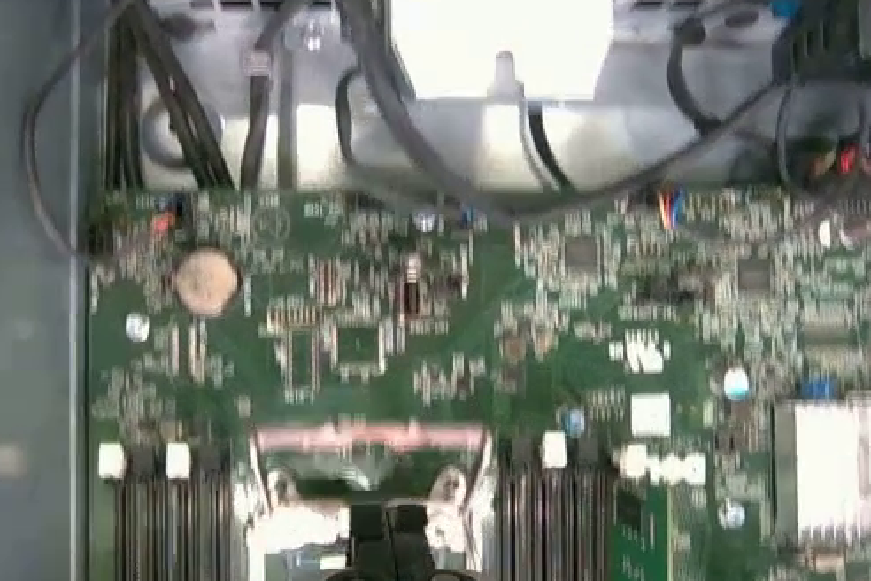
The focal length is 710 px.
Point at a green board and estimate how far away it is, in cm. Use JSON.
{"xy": [275, 332], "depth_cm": 23.0}
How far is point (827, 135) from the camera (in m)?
0.238
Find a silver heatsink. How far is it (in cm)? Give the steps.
Pixel: (845, 459)
Opposite edges: (846, 402), (846, 541)
Size in pixels = 541 - 402 = 139 px
True size ≈ 4.5 cm
Distance from the camera = focal length × true size / size in pixels = 710 × 4.5 / 139 = 23.0 cm
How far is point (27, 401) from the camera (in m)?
0.192
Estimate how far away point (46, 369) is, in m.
0.206
